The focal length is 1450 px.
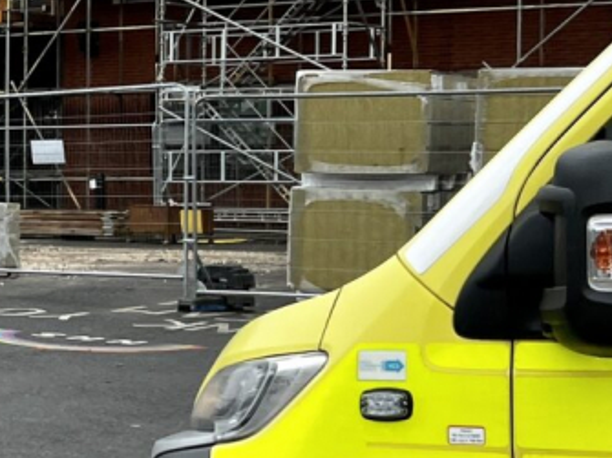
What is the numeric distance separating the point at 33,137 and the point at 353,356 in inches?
1020

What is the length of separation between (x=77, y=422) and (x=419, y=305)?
6.27 meters

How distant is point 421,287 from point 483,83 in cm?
1078

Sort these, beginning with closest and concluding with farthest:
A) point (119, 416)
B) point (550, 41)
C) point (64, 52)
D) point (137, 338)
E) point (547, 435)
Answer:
1. point (547, 435)
2. point (119, 416)
3. point (137, 338)
4. point (550, 41)
5. point (64, 52)

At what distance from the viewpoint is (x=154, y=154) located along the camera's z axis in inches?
664

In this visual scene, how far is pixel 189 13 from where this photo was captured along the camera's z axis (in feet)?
94.6

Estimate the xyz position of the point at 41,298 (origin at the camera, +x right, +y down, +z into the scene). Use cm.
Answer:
(-300, 79, 1631)

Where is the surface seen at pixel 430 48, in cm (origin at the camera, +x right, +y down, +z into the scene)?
(236, -347, 2841)

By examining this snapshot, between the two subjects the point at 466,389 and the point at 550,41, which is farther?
the point at 550,41

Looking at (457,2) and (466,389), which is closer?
(466,389)

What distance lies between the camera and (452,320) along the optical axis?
3029mm

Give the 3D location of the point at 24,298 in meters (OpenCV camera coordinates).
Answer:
(-3.18, 0.78, 16.26)

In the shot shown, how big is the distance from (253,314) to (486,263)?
1188 centimetres

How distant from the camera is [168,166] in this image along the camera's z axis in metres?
15.9

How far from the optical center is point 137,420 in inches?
360

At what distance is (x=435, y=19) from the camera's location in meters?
28.4

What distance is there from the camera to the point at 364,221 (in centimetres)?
1374

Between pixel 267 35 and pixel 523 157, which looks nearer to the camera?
pixel 523 157

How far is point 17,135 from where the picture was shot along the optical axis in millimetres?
28300

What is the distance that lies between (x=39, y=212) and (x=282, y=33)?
5906mm

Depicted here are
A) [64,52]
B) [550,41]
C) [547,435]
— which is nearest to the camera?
[547,435]

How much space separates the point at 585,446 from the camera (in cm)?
287

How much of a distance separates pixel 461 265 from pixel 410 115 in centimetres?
1051
